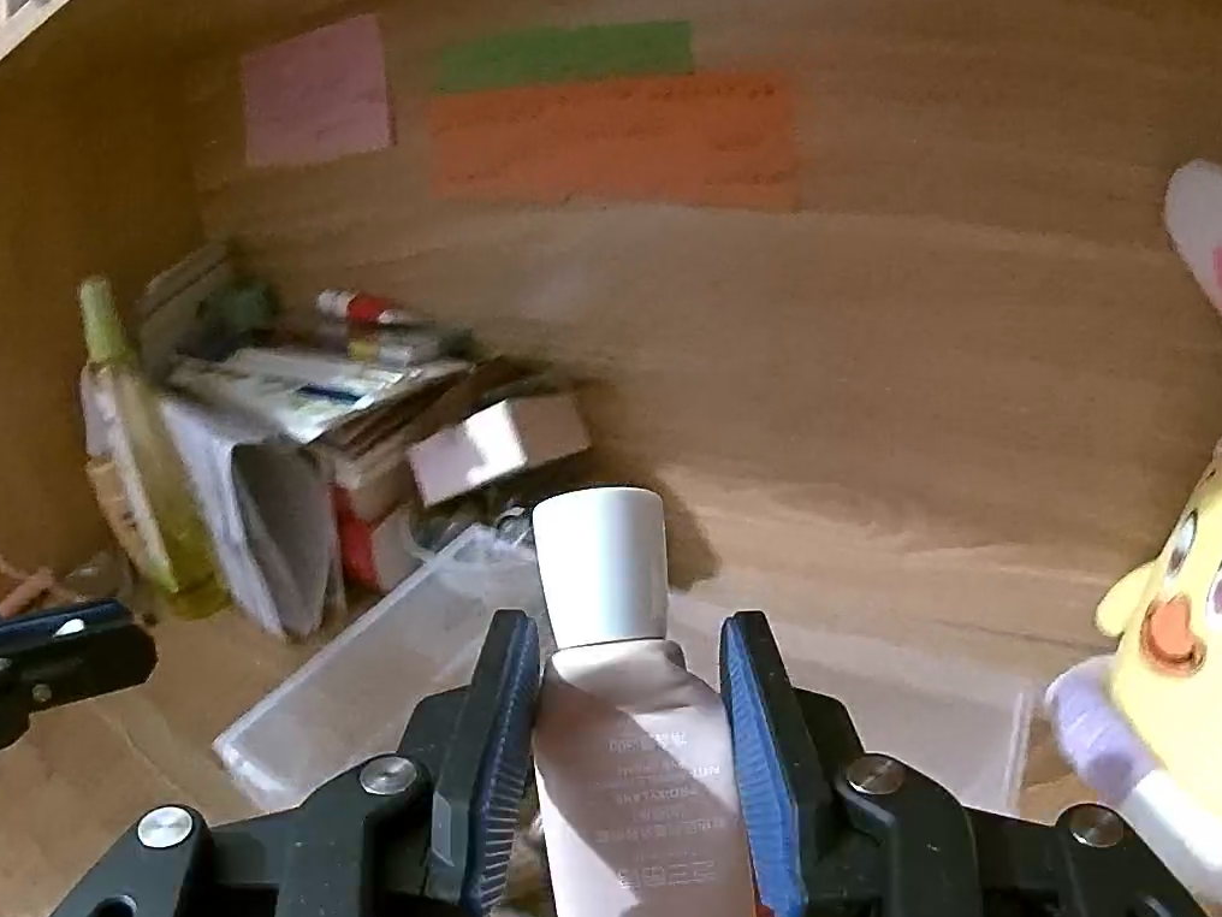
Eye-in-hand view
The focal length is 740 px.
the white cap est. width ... 0.8 inches
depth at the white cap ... 4.9 inches
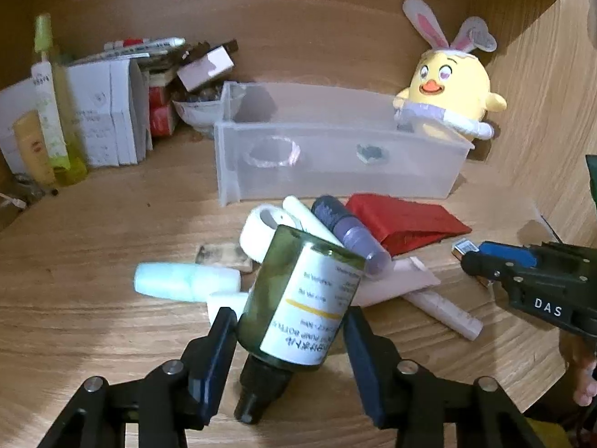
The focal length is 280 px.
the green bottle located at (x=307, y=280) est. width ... 1.4 inches
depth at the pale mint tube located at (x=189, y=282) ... 6.4 inches
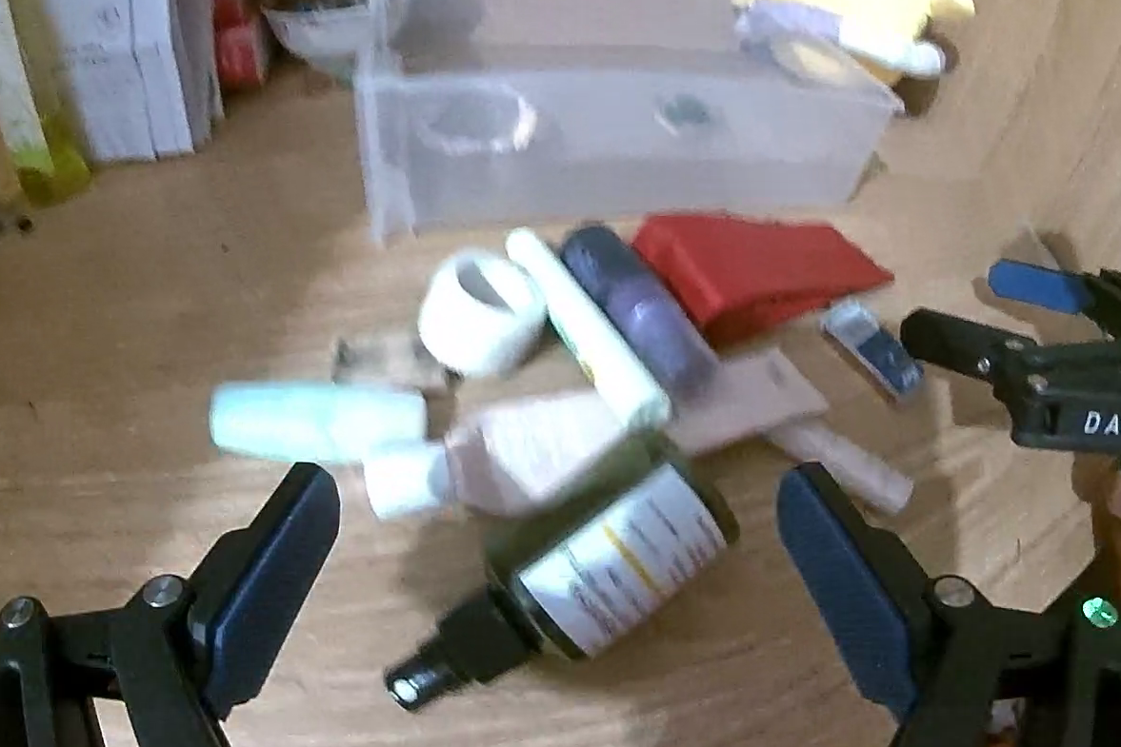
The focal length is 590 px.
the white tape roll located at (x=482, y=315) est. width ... 1.5 inches
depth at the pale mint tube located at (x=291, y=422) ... 6.5 inches
